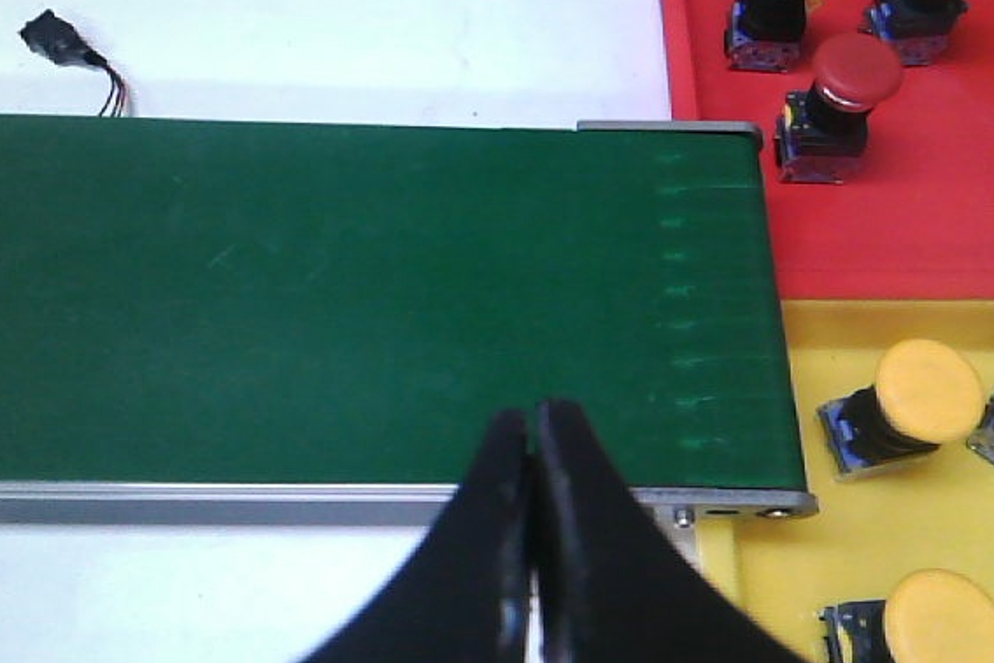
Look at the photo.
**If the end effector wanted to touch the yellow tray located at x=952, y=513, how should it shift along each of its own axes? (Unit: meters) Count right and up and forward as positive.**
(0.171, -0.162, 0.201)

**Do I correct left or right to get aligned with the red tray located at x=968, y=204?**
right

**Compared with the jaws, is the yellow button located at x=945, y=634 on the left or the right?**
right

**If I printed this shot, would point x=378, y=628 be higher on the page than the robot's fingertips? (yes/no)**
no

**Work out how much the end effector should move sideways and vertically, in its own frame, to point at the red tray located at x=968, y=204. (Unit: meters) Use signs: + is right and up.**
(0.212, -0.064)

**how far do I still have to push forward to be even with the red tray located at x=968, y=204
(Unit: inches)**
12.3

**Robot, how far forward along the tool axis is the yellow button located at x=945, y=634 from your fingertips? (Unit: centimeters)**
11.2

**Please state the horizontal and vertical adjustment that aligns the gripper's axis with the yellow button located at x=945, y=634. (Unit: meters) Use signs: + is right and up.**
(0.125, -0.138)

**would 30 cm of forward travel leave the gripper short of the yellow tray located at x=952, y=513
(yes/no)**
no

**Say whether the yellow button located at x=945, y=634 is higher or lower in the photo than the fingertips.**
lower

